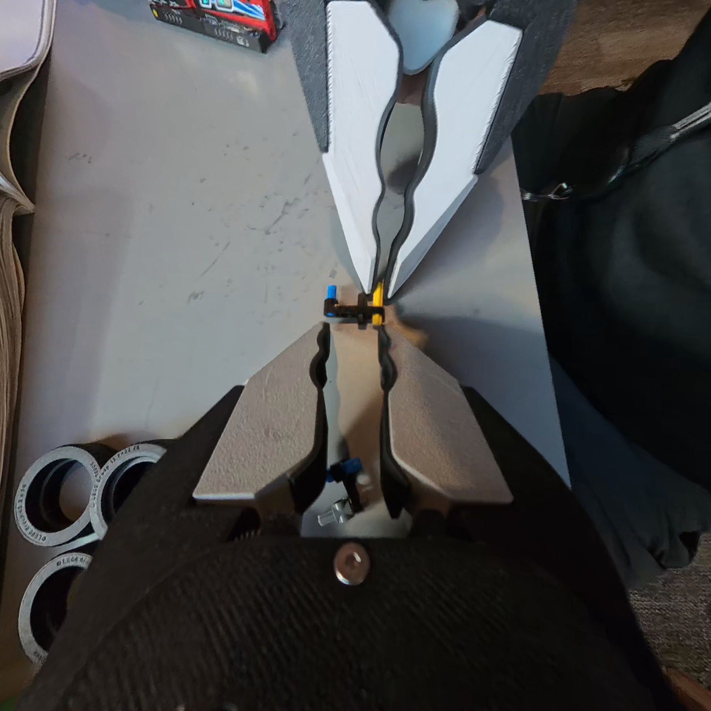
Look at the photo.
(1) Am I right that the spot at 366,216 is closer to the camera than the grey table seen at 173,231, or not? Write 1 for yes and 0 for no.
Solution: 1
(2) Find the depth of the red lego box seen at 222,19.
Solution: Approx. 205 millimeters.
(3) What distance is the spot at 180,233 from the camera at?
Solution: Approx. 179 millimeters.
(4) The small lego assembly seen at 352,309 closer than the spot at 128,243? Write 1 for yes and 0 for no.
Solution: 1
